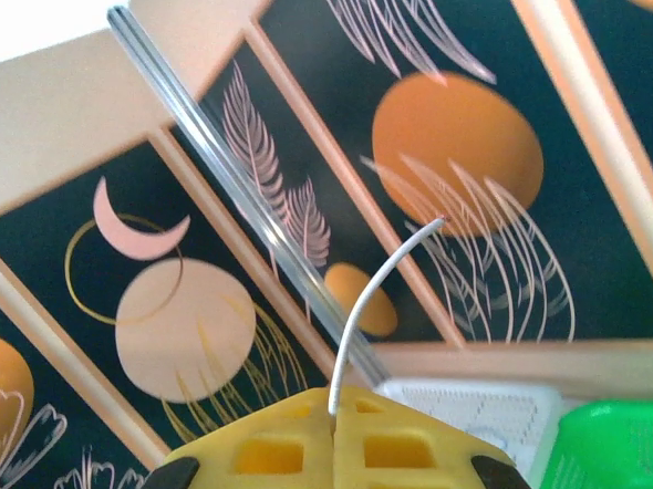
Query: What is the depth value of pixel (176, 151)?
A. 0.503 m
B. 0.827 m
Result: B. 0.827 m
Query: Distance of pixel (447, 364) from the lens?
A. 0.220 m
B. 0.817 m
C. 0.114 m
D. 0.424 m
Result: B. 0.817 m
Query: i need the depth for pixel (427, 367)
A. 1.541 m
B. 0.486 m
C. 0.865 m
D. 2.744 m
Result: C. 0.865 m
Query: Compare pixel (519, 227) with pixel (485, 280): which one is closer to the camera?
A. pixel (485, 280)
B. pixel (519, 227)
Result: B. pixel (519, 227)
Query: Can you tell me whether pixel (464, 312) or pixel (494, 176) is closer to the camera?
A. pixel (464, 312)
B. pixel (494, 176)
Result: B. pixel (494, 176)
Query: Distance, pixel (485, 280) to pixel (519, 227)?
A. 0.077 m
B. 0.114 m
Result: B. 0.114 m
Query: Work out how far pixel (494, 176) is from pixel (447, 364).
A. 0.419 m
B. 0.700 m
C. 1.169 m
Result: A. 0.419 m
